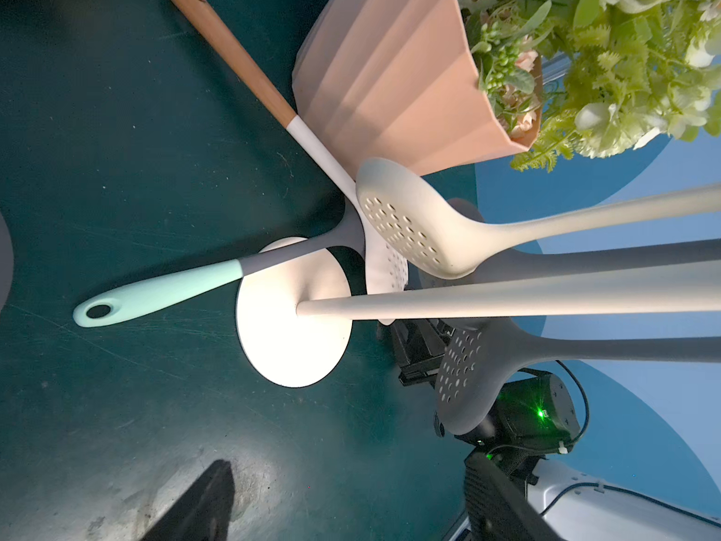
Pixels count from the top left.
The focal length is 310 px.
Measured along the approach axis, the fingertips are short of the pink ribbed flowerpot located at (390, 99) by 8.1 in.
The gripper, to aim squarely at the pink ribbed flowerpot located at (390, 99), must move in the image up.
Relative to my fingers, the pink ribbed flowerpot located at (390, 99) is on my right.
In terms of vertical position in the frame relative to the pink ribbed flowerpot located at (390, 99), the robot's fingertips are further down.
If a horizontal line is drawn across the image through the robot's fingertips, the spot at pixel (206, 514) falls below it.
